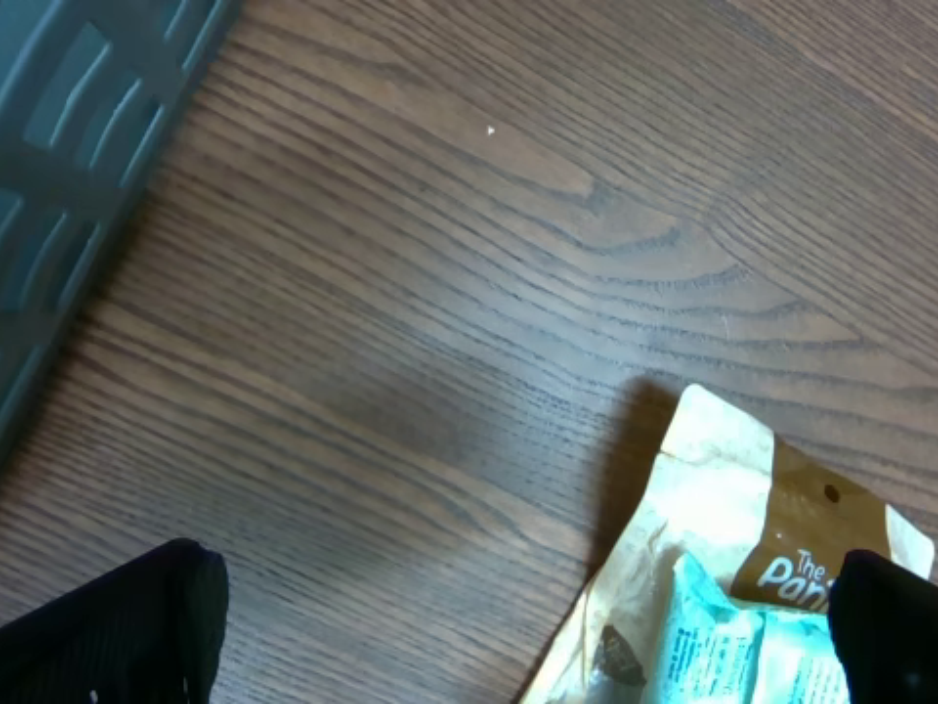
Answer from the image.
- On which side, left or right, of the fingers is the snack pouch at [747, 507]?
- right
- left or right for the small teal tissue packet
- right
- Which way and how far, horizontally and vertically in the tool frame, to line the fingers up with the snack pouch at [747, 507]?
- right by 7.8 centimetres and down by 7.2 centimetres
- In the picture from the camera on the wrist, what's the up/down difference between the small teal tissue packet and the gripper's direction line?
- down by 9.9 centimetres
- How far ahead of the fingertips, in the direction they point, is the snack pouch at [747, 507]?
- 10.2 centimetres
